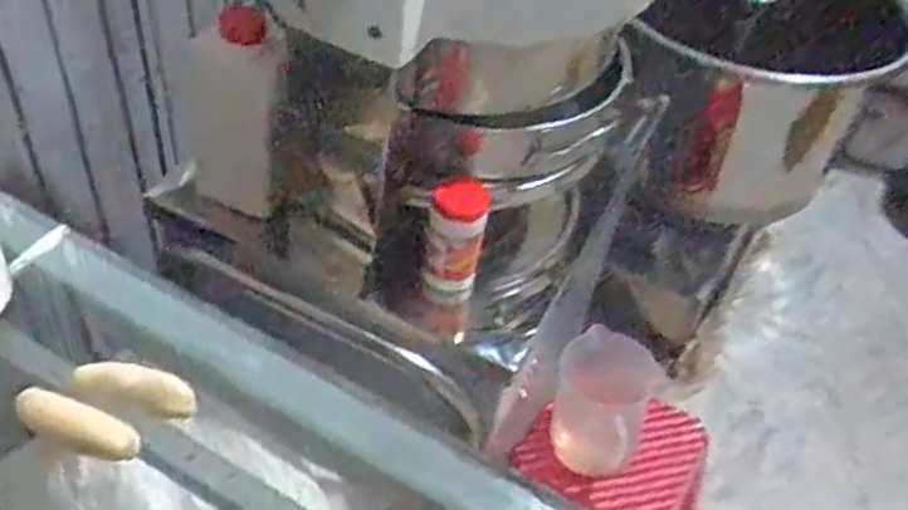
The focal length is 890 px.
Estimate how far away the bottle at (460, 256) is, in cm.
88.8
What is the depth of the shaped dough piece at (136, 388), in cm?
55.3
